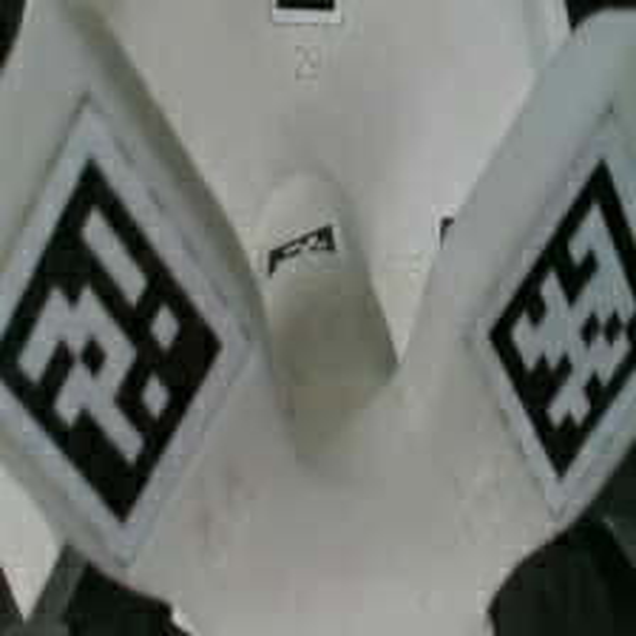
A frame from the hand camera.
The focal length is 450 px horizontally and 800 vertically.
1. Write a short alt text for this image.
Pale, rounded parts carrying black-and-white square markers, seen close up against a pale surface.
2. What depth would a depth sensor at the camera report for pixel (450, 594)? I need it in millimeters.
about 66 millimeters
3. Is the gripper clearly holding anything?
No, nothing is clearly held
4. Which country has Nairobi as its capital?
Kenya
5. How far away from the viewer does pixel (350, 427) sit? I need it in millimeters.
about 65 millimeters
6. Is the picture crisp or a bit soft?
A bit soft and blurry
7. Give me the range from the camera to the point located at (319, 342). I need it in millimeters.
about 81 millimeters
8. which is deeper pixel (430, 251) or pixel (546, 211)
pixel (430, 251)
